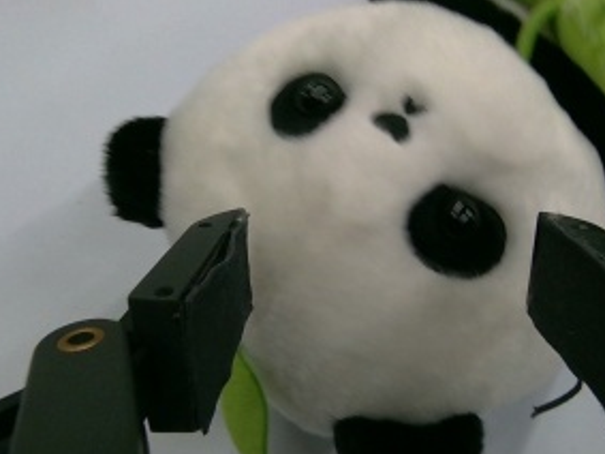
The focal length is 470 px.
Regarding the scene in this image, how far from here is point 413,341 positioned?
0.379 feet

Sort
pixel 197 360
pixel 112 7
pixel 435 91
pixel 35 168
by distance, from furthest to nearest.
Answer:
pixel 112 7
pixel 35 168
pixel 435 91
pixel 197 360

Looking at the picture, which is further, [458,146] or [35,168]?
[35,168]

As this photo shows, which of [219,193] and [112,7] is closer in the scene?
[219,193]

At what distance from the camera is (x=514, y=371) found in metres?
0.117

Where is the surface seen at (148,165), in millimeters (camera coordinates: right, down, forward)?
(-49, -20, 154)

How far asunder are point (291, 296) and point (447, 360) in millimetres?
44

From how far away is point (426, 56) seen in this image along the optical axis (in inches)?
4.45

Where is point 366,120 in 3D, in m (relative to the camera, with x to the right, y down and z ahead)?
(0.016, -0.027, 0.115)

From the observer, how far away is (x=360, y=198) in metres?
0.112

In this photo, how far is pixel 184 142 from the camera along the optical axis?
0.452 feet

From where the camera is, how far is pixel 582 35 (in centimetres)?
12.5

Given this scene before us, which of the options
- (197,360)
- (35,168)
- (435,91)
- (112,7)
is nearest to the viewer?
(197,360)

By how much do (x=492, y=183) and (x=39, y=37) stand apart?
0.259 m

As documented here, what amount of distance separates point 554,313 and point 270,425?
0.116 m

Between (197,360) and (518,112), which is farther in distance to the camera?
(518,112)

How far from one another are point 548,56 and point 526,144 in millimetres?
50

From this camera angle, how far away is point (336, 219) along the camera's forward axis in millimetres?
113

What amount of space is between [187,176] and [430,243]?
0.227 feet

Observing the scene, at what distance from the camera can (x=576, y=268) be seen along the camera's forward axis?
0.077 meters

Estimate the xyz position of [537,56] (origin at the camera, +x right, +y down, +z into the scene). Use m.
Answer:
(0.077, -0.056, 0.144)

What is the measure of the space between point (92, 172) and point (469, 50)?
17.3cm

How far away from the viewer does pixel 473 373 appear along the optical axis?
118 mm
